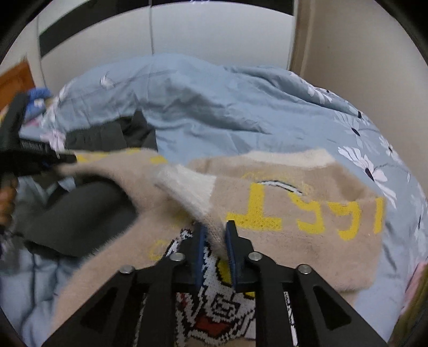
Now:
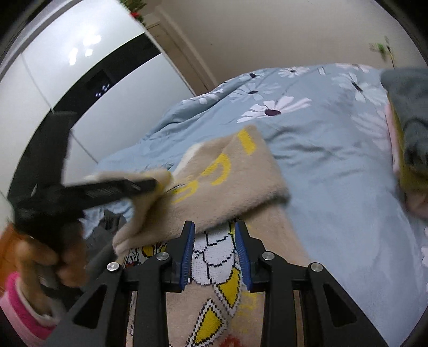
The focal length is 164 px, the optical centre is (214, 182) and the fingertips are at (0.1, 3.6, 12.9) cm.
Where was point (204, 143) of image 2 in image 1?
[335, 163]
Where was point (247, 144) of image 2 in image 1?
[378, 219]
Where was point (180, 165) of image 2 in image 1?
[303, 161]
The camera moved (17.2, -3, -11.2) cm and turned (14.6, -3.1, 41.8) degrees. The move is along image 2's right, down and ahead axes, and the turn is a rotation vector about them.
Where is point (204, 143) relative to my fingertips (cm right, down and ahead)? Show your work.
In image 1: (335, 163)
Lens distortion: too large to triangulate
Estimated depth ≈ 32.1 cm
Right of the camera = (x - centre x) * depth / focal length = (204 - 214) * 32.1 / 164 = -2.0 cm
Down from the camera = (y - centre y) * depth / focal length = (143 - 182) * 32.1 / 164 = -7.6 cm
Offset = (right, down, depth) - fingertips = (-2.0, -7.6, 32.1) - (0.1, 3.6, 12.9) = (-2.1, -11.2, 19.2) cm
Between the fingers? no
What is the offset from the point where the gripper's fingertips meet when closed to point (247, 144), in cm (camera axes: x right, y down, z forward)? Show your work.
In image 1: (378, 219)
Lens distortion: too large to triangulate
Estimated depth ≈ 24.1 cm
Right of the camera ≈ 5.0 cm
Down from the camera ≈ -5.7 cm
Offset = (right, down, depth) - fingertips = (5.0, -5.7, 24.1) - (0.1, 3.6, 12.9) = (4.9, -9.3, 11.2) cm
Between the fingers? no
